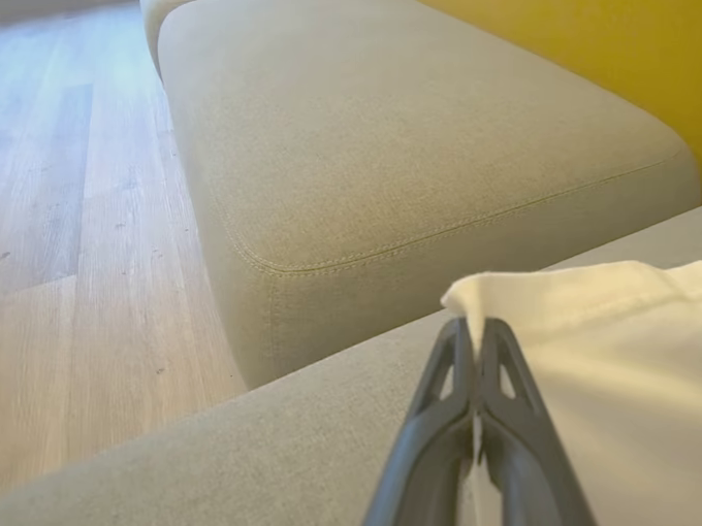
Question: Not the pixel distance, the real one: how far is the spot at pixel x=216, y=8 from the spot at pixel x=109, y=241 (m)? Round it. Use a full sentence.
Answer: The spot at pixel x=109, y=241 lies at a distance from the spot at pixel x=216, y=8 of about 0.54 meters.

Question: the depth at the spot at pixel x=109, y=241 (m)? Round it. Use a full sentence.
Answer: From where the picture was taken, the spot at pixel x=109, y=241 is about 1.19 meters away.

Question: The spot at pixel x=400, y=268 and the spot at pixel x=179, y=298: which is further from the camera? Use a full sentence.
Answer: Comparing how far the spot at pixel x=400, y=268 and the spot at pixel x=179, y=298 are from the camera, the farther is the spot at pixel x=179, y=298.

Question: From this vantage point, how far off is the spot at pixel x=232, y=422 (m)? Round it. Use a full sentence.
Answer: The depth at the spot at pixel x=232, y=422 is 0.30 meters.

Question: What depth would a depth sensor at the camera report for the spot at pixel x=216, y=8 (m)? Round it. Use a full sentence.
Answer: In this image, the depth of the spot at pixel x=216, y=8 is roughly 1.16 meters.

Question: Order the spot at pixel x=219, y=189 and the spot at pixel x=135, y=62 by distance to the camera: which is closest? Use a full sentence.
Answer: The nearer to the camera, of the spot at pixel x=219, y=189 and the spot at pixel x=135, y=62, is the spot at pixel x=219, y=189.

